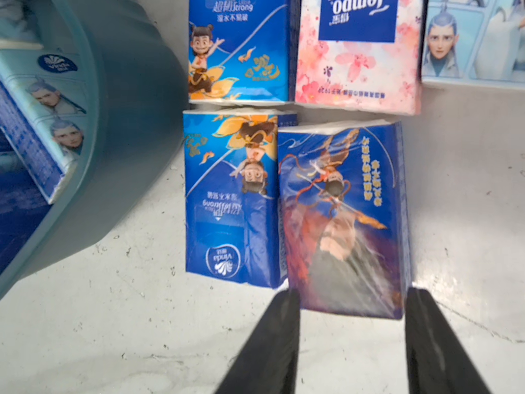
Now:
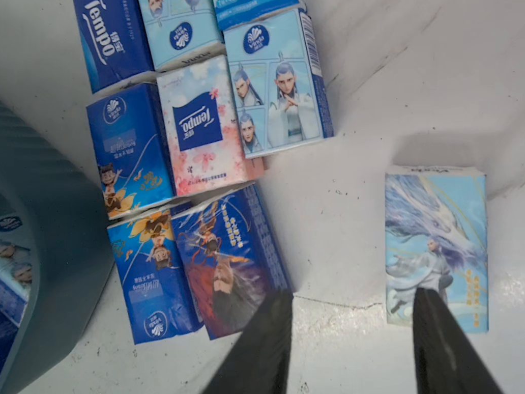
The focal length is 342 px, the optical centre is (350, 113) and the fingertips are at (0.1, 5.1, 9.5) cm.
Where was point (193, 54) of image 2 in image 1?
out of view
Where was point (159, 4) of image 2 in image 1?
out of view
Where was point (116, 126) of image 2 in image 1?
out of view
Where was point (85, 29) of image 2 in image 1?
out of view
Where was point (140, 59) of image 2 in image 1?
out of view
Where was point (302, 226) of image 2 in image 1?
[451, 202]
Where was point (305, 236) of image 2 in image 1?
[452, 217]
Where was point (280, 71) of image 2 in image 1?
out of view
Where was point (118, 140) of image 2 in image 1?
out of view
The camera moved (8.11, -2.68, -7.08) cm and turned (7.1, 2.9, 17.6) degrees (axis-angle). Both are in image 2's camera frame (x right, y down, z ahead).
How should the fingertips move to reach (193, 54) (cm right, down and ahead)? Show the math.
In image 1: out of view, so can't triangulate
Depth by eye: about 21.7 cm
Right of the camera: about -10.0 cm
Down from the camera: about -3.5 cm
From the fingertips = (right, down, depth) - fingertips = (-10.0, -3.5, 21.7) - (0.1, 5.1, 9.5) = (-10.1, -8.6, 12.2) cm
Would the fingertips close on that exact spot? no
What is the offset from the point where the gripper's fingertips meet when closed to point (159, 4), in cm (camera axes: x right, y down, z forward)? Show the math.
In image 1: out of view, so can't triangulate
Depth by eye: about 21.9 cm
Right of the camera: about -12.2 cm
Down from the camera: about -6.5 cm
From the fingertips = (right, down, depth) - fingertips = (-12.2, -6.5, 21.9) - (0.1, 5.1, 9.5) = (-12.3, -11.6, 12.4) cm
Would the fingertips close on that exact spot? no
